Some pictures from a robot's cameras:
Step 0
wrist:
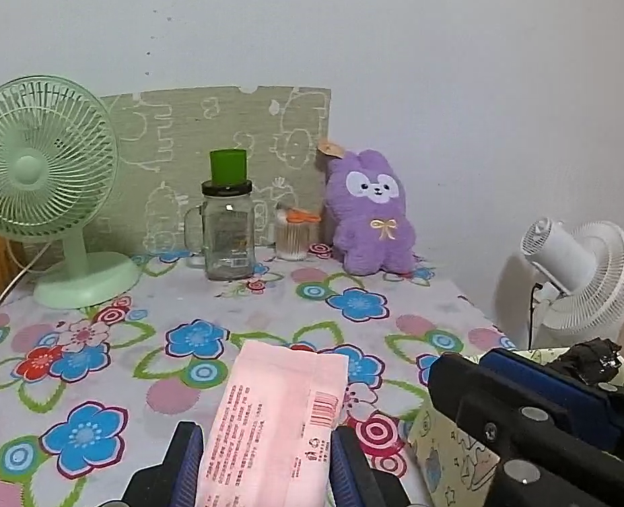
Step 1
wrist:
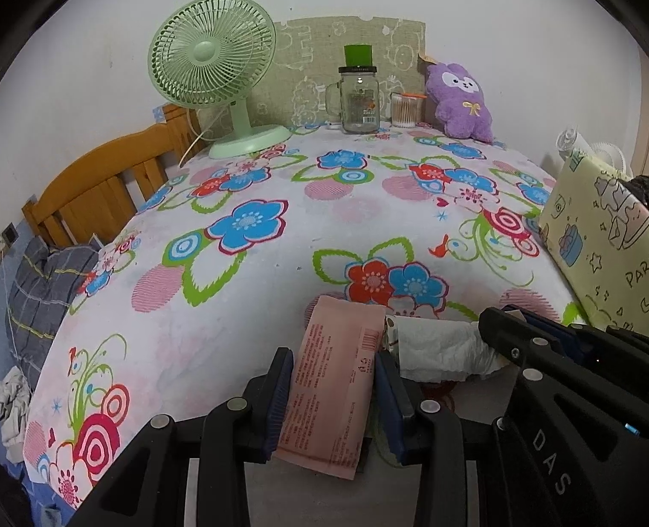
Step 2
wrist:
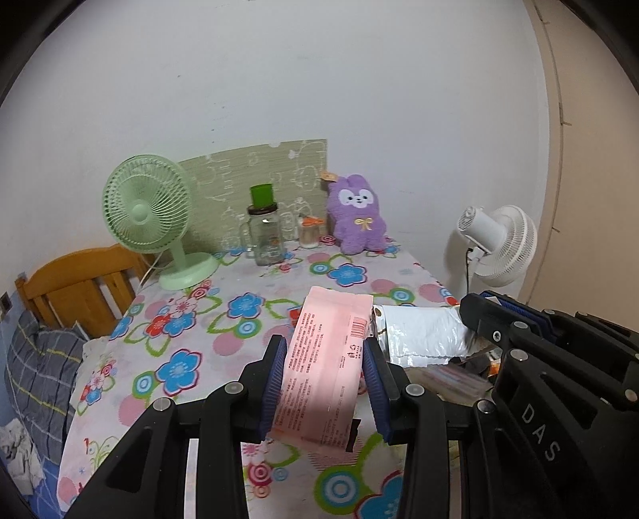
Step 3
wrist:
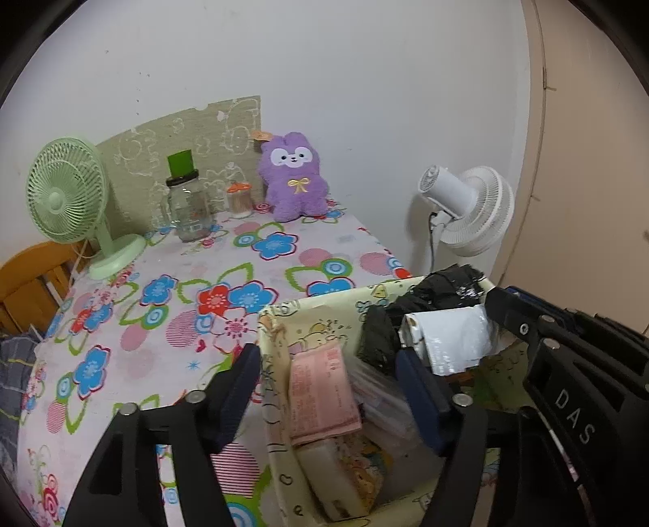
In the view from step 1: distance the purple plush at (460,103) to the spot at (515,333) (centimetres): 53.1
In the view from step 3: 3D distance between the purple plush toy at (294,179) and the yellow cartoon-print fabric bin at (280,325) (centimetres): 40.2
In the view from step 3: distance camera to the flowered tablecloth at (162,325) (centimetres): 29.0
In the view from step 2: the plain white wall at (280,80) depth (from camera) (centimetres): 48.2
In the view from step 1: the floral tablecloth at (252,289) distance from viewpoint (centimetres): 18.1
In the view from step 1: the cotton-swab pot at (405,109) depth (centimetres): 48.4
